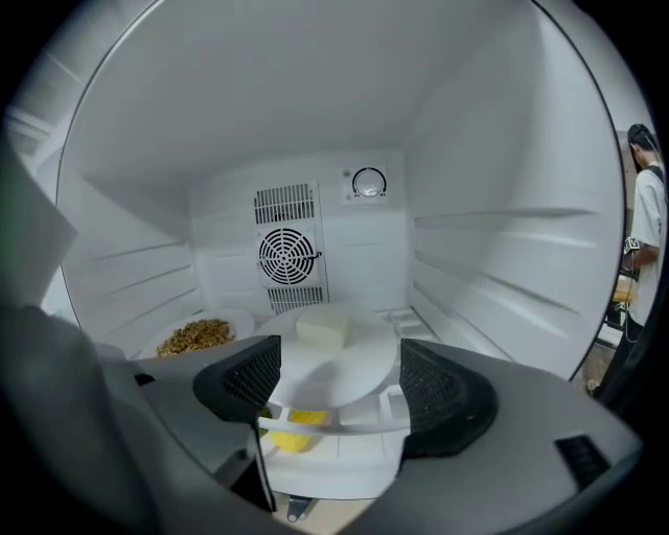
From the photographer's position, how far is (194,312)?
21.0 centimetres

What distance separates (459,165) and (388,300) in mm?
192

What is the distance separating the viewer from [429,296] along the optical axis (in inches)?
6.40

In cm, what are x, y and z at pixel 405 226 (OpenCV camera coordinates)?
(9.4, -5.2, 20.2)

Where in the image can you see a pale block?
(322, 331)

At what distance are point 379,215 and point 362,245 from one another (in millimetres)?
46

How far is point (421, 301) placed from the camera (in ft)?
0.589

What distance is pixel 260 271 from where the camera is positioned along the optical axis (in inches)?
8.76

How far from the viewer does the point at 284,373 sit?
0.117 metres

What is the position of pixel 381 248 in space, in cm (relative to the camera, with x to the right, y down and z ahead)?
(6.2, -2.2, 21.3)

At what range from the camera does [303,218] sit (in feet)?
0.686

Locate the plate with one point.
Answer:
(335,367)

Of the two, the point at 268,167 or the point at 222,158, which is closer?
the point at 222,158

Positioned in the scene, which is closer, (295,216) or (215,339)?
(215,339)

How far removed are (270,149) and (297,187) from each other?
6.0 cm

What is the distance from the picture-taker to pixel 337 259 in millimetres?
221

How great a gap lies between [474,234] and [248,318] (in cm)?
26.1

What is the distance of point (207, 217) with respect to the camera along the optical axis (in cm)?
21.2

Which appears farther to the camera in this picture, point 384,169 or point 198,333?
point 384,169
